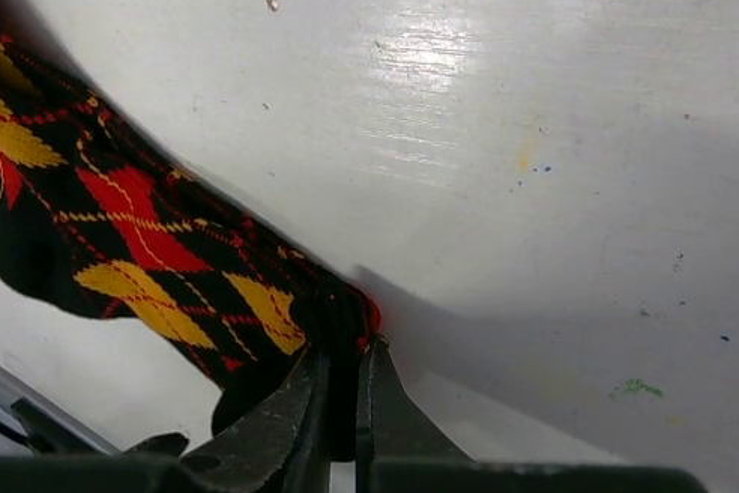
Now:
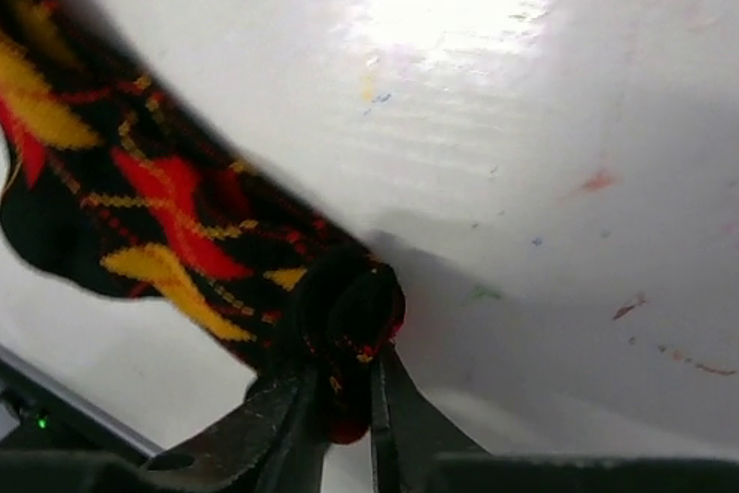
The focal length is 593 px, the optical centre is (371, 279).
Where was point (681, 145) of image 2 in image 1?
out of view
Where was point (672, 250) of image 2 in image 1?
out of view
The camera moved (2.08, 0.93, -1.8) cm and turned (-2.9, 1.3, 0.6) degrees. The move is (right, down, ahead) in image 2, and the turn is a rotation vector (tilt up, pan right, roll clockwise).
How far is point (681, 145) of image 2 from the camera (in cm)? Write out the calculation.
In image 1: out of view, so can't triangulate
Depth by eye ≈ 9.0 cm
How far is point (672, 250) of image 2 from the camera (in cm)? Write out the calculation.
In image 1: out of view, so can't triangulate
Depth by eye ≈ 10.1 cm
